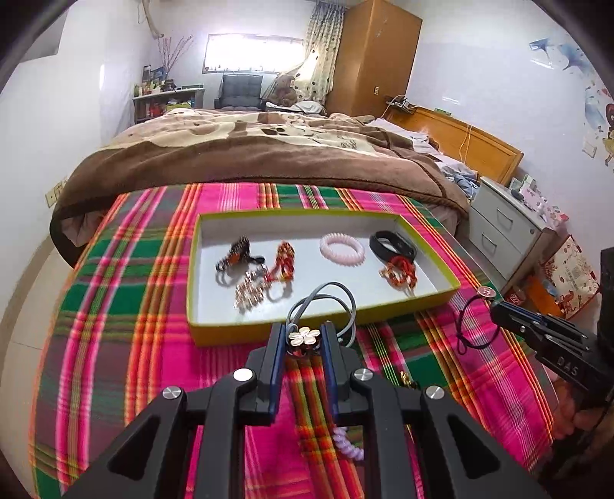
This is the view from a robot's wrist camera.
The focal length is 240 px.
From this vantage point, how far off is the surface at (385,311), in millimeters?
203 millimeters, roughly.
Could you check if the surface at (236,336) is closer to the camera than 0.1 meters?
No.
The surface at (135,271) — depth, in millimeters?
It's roughly 206 millimeters from the lens.
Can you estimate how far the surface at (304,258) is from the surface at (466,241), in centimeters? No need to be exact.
Somewhere around 106 centimeters.
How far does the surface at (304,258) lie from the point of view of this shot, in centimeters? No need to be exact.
Maybe 26 centimeters.
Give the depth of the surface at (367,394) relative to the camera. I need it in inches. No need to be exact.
Looks like 3 inches.
